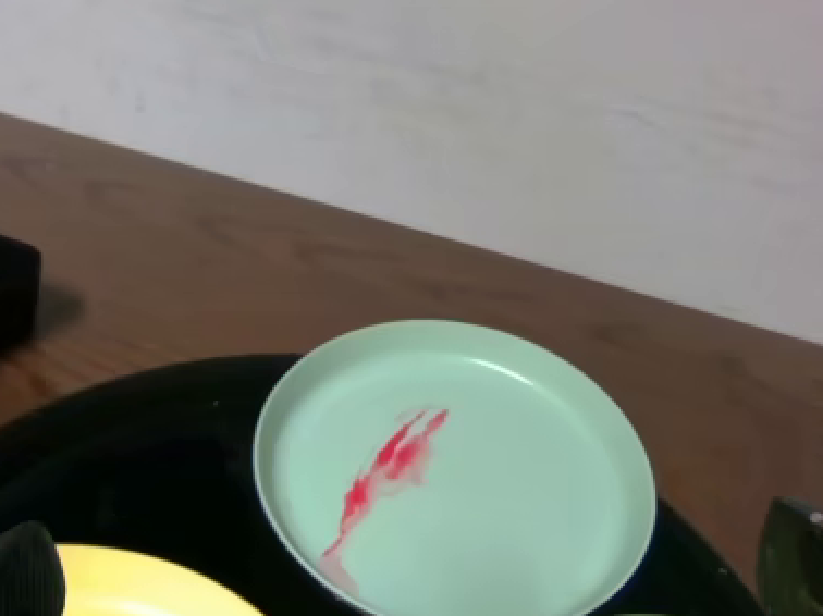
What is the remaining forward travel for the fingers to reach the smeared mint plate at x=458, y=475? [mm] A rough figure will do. Approximately 207 millimeters.
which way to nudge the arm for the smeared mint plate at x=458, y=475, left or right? Right.
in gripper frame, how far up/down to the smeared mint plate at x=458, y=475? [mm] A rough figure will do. 144 millimeters down.
